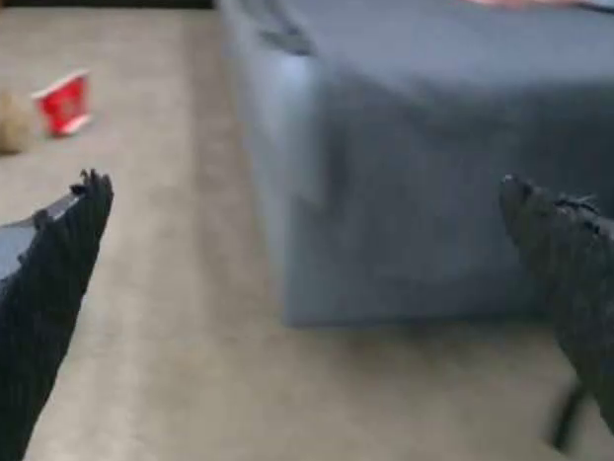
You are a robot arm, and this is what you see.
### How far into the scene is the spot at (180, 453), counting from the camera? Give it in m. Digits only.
0.556

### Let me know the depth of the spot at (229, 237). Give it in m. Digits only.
0.862

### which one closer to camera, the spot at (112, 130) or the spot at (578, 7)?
spot at (578, 7)

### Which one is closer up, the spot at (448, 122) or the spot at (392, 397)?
spot at (448, 122)

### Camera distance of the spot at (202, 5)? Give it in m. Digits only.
1.929

